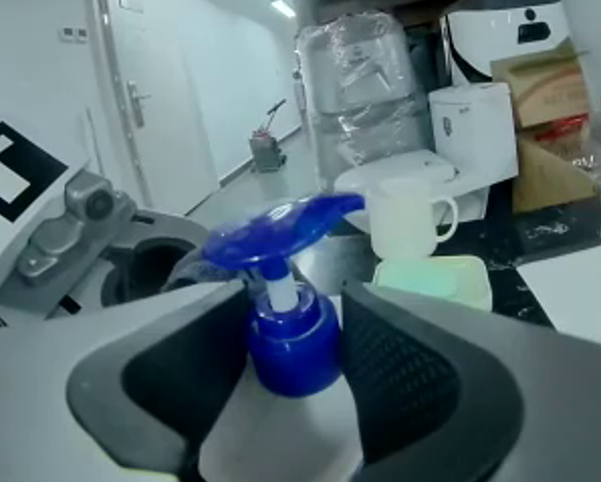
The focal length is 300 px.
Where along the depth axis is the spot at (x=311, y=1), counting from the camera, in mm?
Roughly 1675 mm
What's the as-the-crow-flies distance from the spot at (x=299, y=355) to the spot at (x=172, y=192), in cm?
Roughly 241.3 cm
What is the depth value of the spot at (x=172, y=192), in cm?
Roughly 227.1 cm
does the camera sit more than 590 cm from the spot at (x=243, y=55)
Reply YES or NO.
NO
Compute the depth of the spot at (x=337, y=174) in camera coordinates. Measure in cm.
Roughly 137.5 cm
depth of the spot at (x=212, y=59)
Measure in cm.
Roughly 275.3 cm
